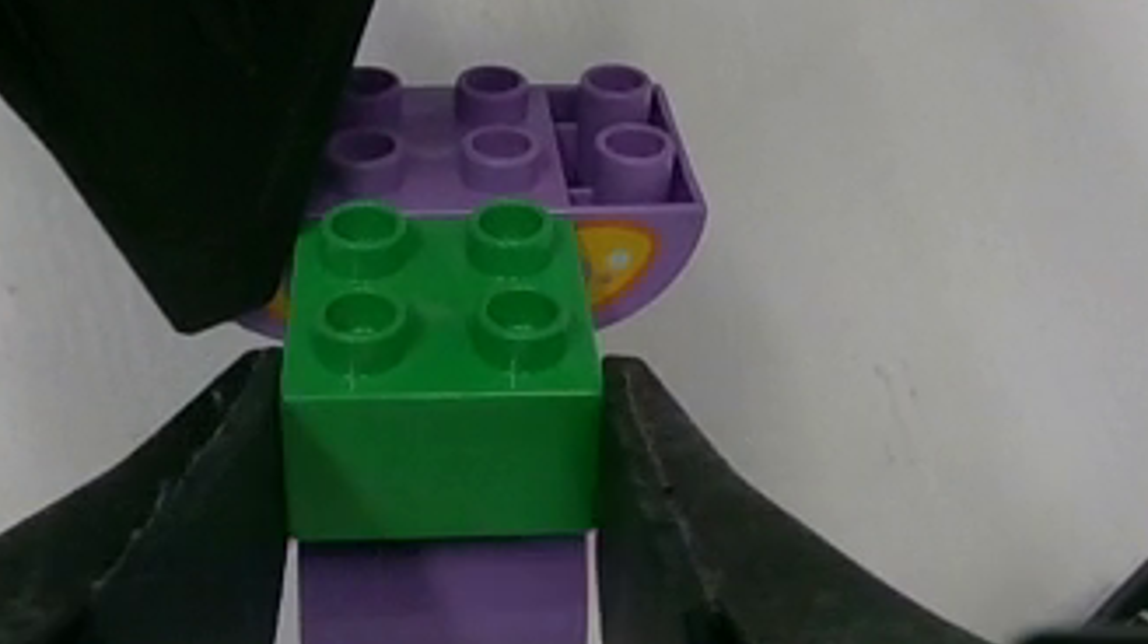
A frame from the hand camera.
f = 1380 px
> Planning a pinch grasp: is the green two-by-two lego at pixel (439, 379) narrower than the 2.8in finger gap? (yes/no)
yes
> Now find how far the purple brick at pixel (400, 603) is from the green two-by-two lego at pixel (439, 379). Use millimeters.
29mm or so.
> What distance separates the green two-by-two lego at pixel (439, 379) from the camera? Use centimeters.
Close to 13.4cm.
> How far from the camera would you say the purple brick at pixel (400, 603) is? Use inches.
5.8in, roughly.
